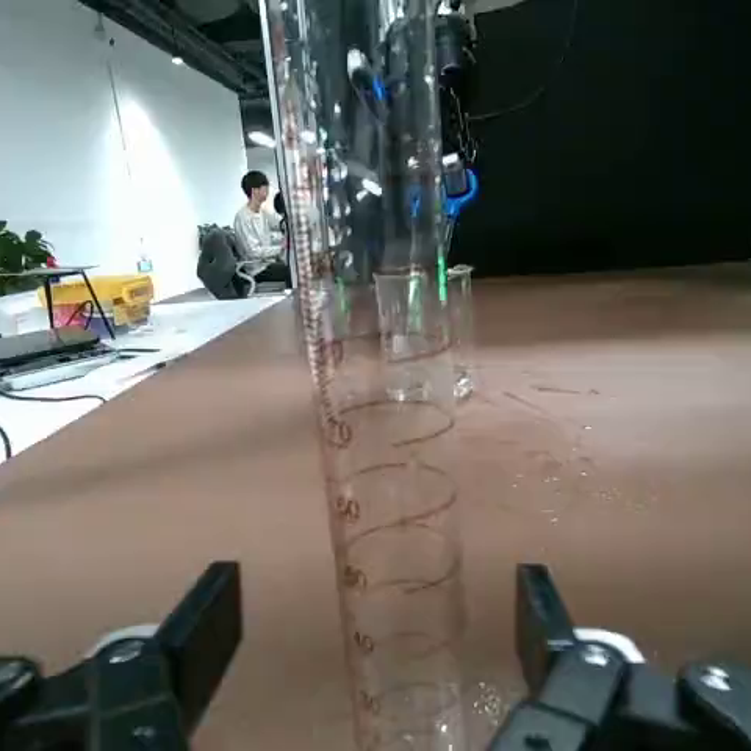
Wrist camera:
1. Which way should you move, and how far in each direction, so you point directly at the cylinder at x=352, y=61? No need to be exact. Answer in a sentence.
In the plane at right angles to the fingers, the tool must move to align with the cylinder at x=352, y=61 by 1 millimeter left and 112 millimeters up.
